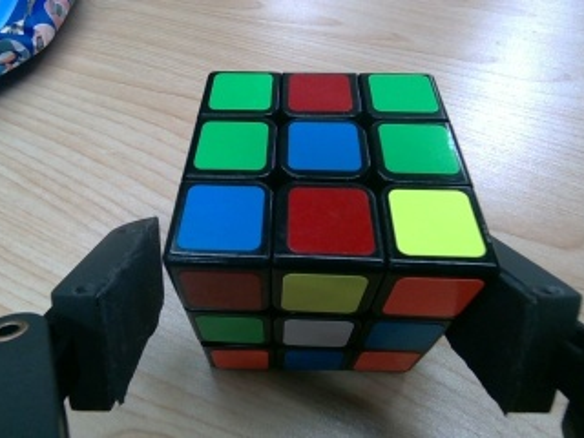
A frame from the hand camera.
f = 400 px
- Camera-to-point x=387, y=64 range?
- In camera coordinates, point x=387, y=64 has a depth of 204 mm.
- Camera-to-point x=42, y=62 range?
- In camera coordinates, point x=42, y=62 has a depth of 198 mm.
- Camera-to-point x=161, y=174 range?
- In camera coordinates, point x=161, y=174 has a depth of 153 mm.
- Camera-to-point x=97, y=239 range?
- In camera coordinates, point x=97, y=239 has a depth of 133 mm.
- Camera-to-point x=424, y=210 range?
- In camera coordinates, point x=424, y=210 has a depth of 67 mm.
